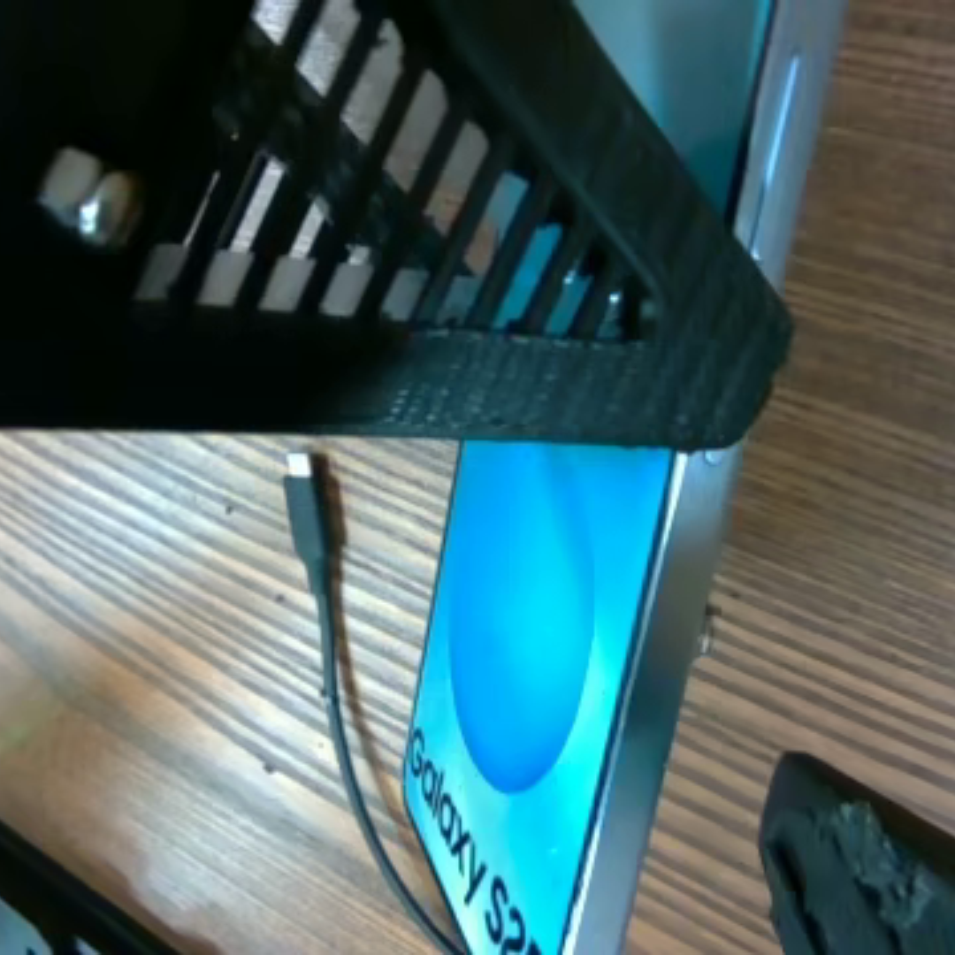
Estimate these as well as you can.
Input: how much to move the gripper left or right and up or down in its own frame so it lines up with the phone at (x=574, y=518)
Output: right by 1.0 in, up by 0.9 in
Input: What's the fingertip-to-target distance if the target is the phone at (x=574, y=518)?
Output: 1.6 in
